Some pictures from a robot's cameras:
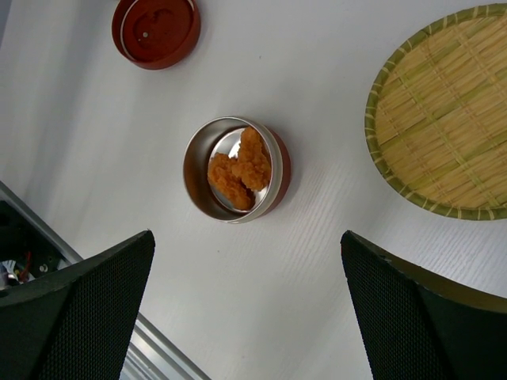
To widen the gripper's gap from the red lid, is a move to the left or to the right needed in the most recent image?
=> right
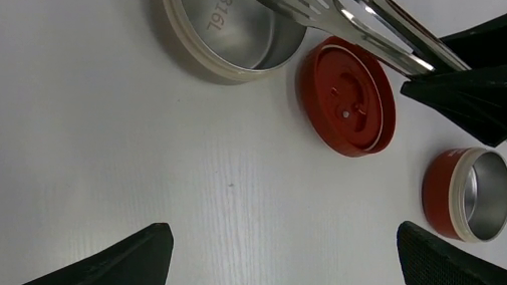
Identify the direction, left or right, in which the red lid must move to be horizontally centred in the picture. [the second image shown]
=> left
